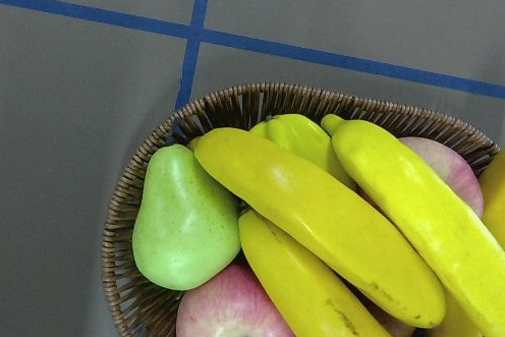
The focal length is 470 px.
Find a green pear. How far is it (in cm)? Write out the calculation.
Position in the image: (185, 219)
Opposite edges: (174, 289), (202, 168)
Apparent size = sqrt((202 - 174)**2 + (289 - 168)**2) = 124 px
Physical size ~ 7.6 cm
Depth = focal length * physical size / apparent size = 470 * 7.6 / 124 = 28.8 cm
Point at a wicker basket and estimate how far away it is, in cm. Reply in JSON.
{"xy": [133, 306], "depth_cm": 32.1}
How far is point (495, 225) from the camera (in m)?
0.284
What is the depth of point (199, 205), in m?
0.288
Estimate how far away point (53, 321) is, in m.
0.354
